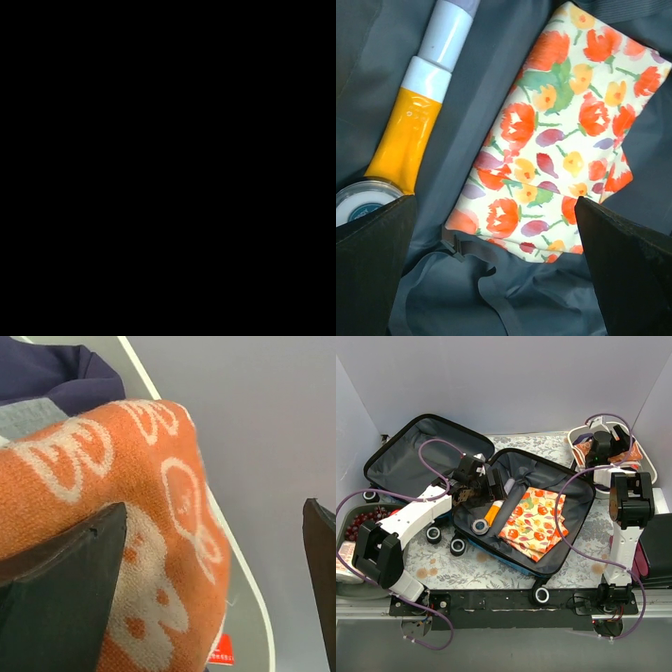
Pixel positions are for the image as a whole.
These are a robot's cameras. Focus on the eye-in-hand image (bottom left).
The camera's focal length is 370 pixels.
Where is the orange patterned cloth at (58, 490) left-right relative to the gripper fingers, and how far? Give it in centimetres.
Left: 4.7 cm.

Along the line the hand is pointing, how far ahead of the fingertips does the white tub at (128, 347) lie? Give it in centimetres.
13.9 cm.

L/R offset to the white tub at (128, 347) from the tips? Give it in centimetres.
Left: 5.9 cm.

